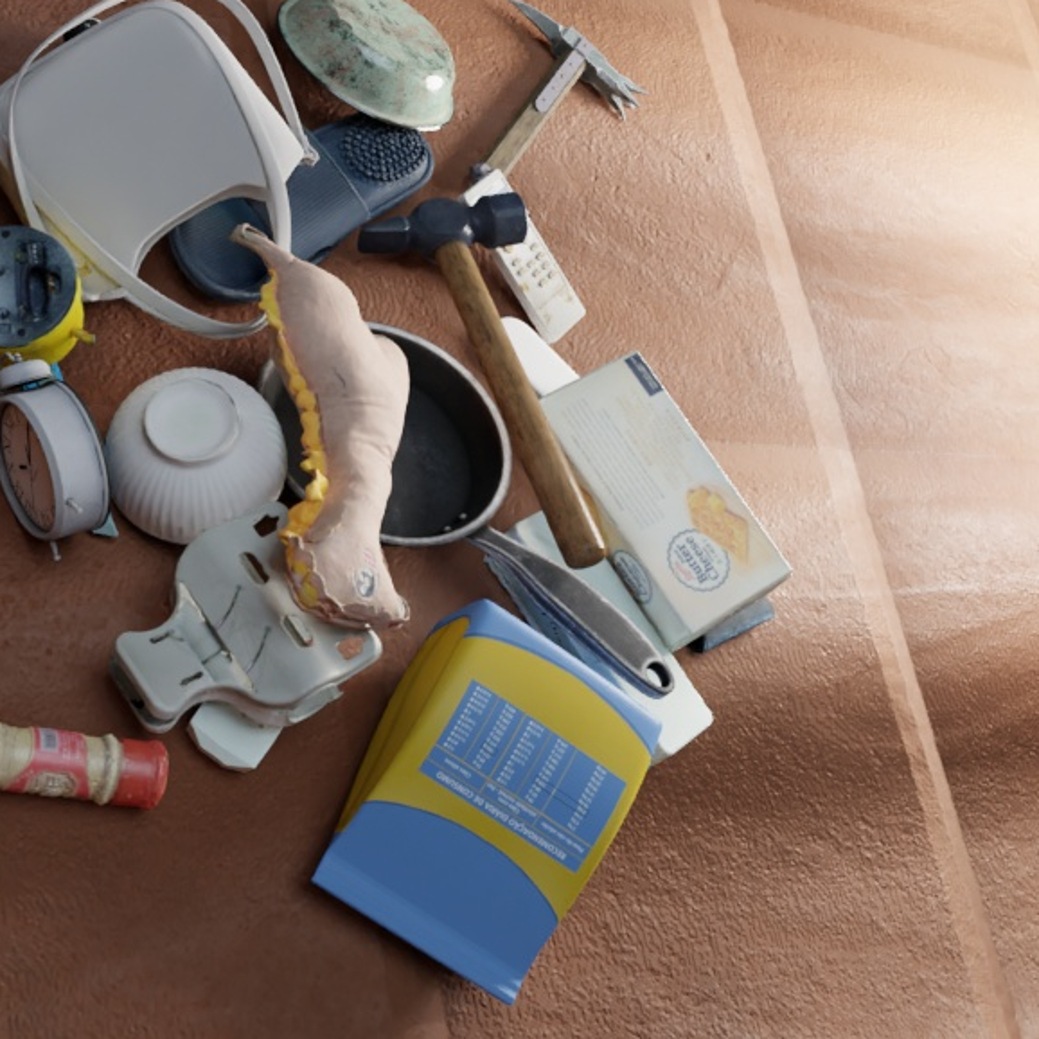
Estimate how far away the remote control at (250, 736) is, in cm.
104.9
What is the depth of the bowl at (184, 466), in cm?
104.3
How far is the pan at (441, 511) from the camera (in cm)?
112.7
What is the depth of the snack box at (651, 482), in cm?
122.2
